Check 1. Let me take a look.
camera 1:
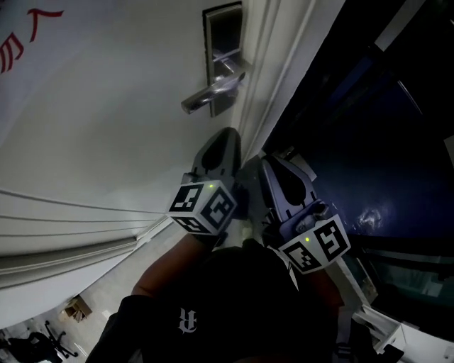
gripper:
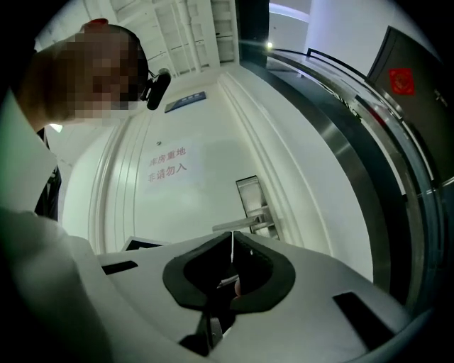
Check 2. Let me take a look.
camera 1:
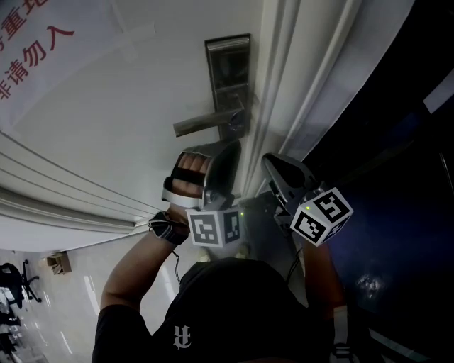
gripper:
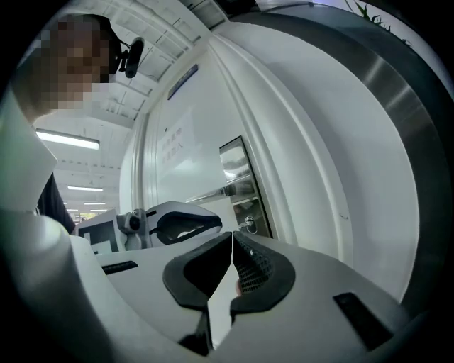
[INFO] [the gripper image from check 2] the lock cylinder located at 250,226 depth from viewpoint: 20.6 centimeters.
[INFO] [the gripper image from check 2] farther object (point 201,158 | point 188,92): Point 188,92.
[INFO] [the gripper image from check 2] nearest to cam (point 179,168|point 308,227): Point 308,227.
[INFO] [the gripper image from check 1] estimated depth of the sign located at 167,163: 38.8 centimeters.
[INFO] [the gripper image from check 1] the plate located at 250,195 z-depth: 30.4 centimeters.
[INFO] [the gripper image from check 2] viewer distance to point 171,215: 15.0 centimeters.
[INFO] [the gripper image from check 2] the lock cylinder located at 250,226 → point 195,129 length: 34.7 centimeters.
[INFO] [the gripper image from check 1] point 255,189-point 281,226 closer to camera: Point 281,226.
